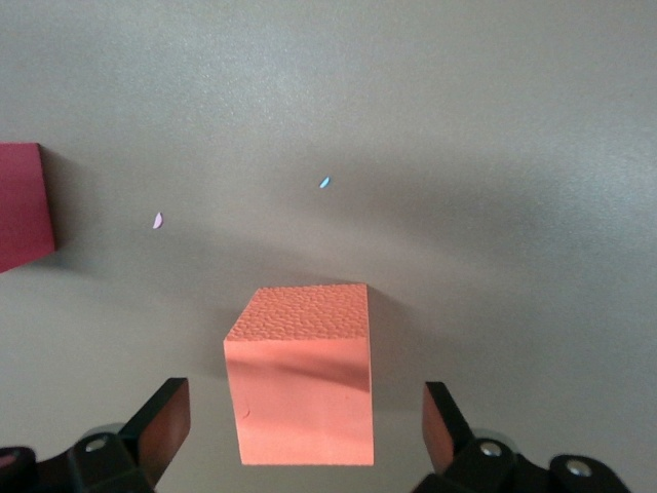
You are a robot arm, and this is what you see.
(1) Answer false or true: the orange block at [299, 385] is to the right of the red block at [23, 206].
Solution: true
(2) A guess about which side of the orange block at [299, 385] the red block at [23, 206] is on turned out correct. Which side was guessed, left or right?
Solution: left
